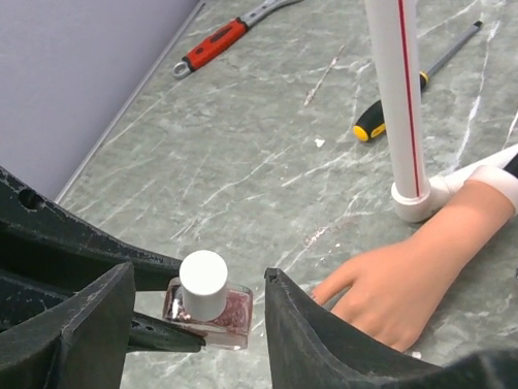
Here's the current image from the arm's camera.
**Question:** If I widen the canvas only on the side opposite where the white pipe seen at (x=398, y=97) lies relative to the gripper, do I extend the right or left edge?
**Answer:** left

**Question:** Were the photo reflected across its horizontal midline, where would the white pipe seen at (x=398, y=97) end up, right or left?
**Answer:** right

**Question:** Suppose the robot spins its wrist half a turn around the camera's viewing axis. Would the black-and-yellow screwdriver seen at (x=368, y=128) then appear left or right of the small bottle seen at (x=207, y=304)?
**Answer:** left

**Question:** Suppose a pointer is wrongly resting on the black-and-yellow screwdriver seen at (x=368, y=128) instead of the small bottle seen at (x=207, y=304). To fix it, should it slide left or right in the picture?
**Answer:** left

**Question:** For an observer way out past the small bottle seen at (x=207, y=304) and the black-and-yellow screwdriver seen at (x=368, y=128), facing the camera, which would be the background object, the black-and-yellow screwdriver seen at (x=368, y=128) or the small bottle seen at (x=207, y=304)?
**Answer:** the small bottle

